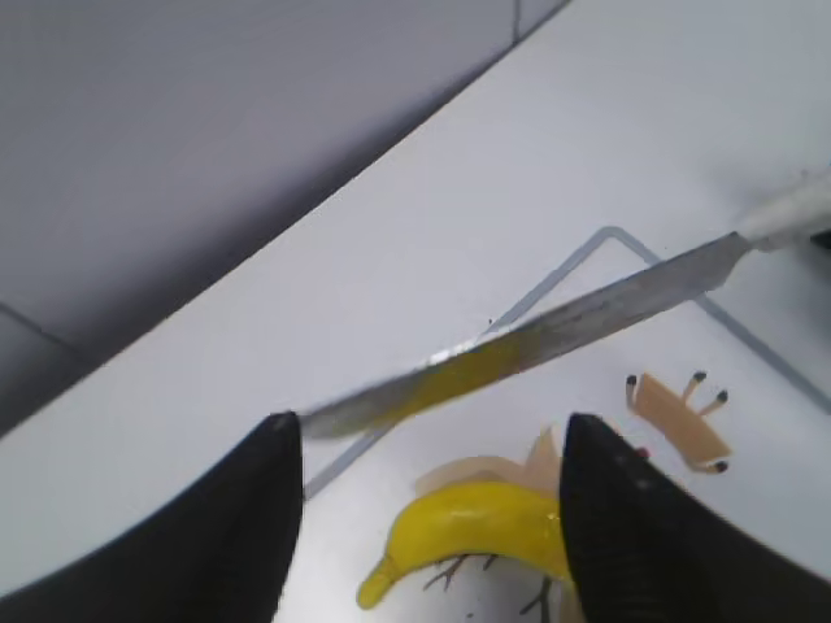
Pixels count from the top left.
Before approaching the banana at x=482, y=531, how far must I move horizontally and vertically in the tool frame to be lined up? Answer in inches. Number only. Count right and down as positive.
[1.1, 5.8]
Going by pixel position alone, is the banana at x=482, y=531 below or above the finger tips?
below
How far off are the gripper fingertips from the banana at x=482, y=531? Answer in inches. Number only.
8.5
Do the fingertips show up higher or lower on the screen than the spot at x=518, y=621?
higher
